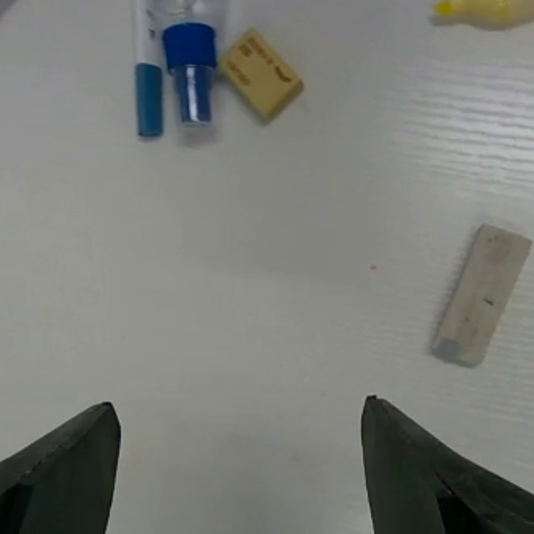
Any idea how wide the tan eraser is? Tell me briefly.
2.3 centimeters or so.
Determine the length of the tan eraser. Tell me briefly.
3.4 centimeters or so.
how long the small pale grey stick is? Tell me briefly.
I'd put the small pale grey stick at 5.8 centimeters.
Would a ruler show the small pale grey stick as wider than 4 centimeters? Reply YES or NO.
NO
